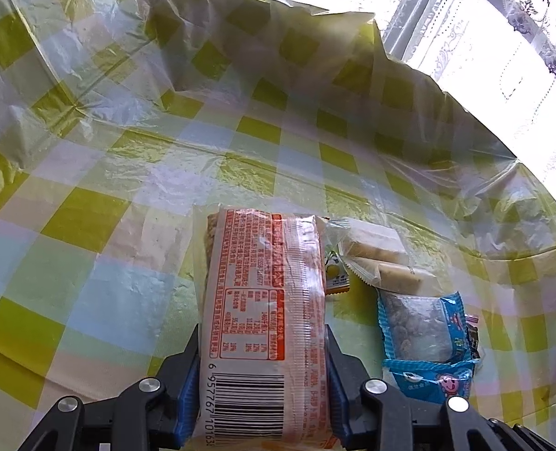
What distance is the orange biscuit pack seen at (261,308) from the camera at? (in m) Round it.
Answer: ~0.10 m
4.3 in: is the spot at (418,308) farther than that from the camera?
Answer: Yes
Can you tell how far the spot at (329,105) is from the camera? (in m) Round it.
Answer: ~0.46 m
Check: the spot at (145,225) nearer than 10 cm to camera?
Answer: No
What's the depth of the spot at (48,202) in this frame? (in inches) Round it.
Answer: ~7 in
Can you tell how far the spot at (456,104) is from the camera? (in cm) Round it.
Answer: ~44 cm
